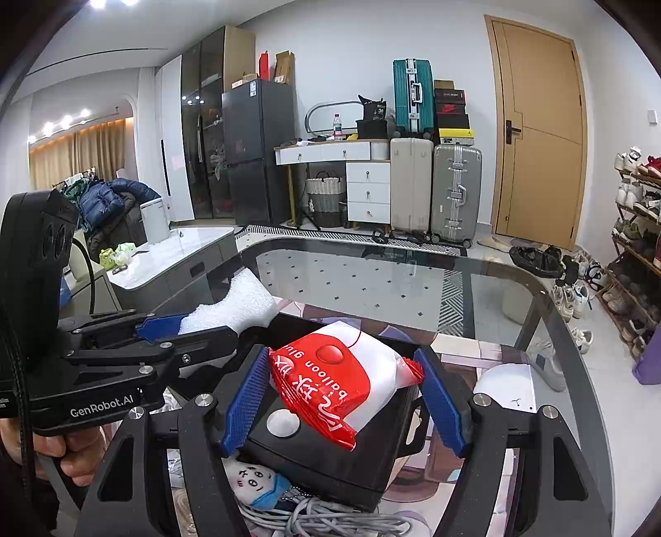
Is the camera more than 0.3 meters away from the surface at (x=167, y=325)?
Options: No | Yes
No
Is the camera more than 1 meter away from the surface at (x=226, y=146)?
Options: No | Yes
Yes
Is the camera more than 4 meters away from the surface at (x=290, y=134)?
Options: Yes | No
No
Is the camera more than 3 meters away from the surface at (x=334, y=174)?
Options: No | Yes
No
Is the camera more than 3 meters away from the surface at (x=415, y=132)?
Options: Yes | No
No
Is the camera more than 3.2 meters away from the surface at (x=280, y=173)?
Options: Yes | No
No
